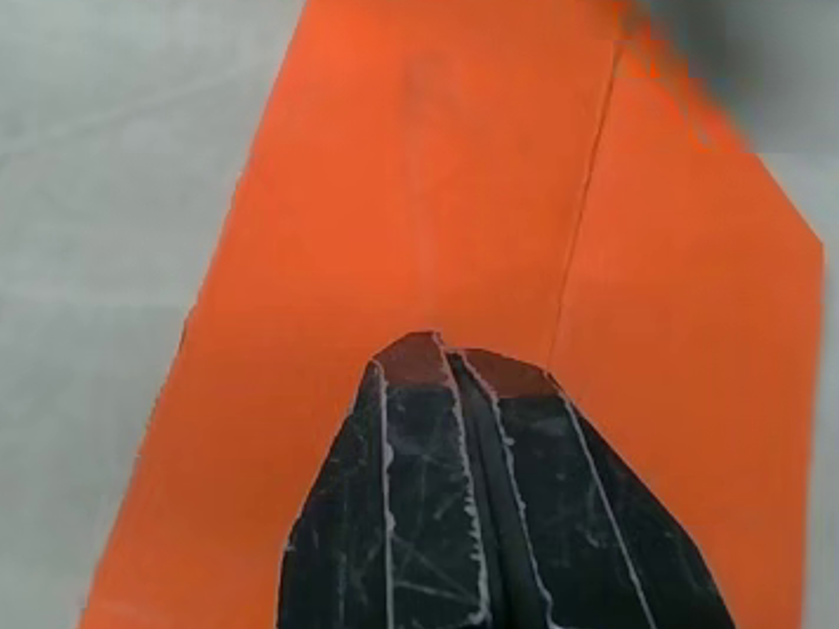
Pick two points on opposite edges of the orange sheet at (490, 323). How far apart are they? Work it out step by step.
Actual size ~ 6.9 cm
Endpoints: (224, 228), (810, 438)
Size in pixels = sqrt((810 - 224)**2 + (438 - 228)**2) = 622 px
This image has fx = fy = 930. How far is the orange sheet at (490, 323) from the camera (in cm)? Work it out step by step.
Depth = focal length * actual size / size in pixels = 930 * 6.9 / 622 = 10.3 cm
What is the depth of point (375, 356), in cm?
9.6
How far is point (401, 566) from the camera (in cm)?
6.1
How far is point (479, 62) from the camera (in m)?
0.12
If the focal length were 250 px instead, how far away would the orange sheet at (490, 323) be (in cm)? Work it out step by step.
Depth = focal length * actual size / size in pixels = 250 * 6.9 / 622 = 2.8 cm
